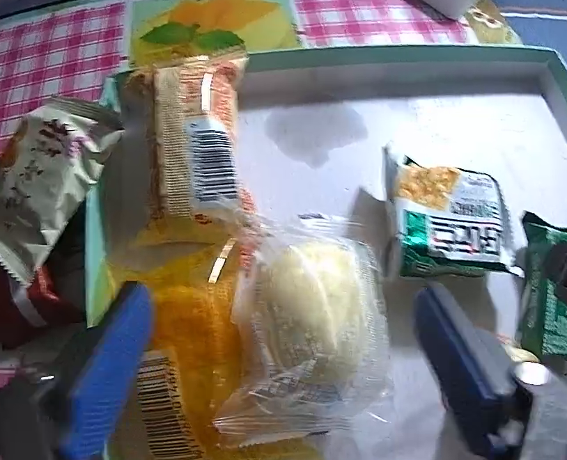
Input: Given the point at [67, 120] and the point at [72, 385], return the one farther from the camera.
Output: point at [67, 120]
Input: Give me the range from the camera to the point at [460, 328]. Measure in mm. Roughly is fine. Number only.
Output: 89
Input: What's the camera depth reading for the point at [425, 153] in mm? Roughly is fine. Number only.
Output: 231
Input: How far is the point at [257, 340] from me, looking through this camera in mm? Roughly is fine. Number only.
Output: 158
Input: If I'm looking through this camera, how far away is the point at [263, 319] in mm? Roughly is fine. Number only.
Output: 159
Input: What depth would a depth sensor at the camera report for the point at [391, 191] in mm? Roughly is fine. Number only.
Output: 197
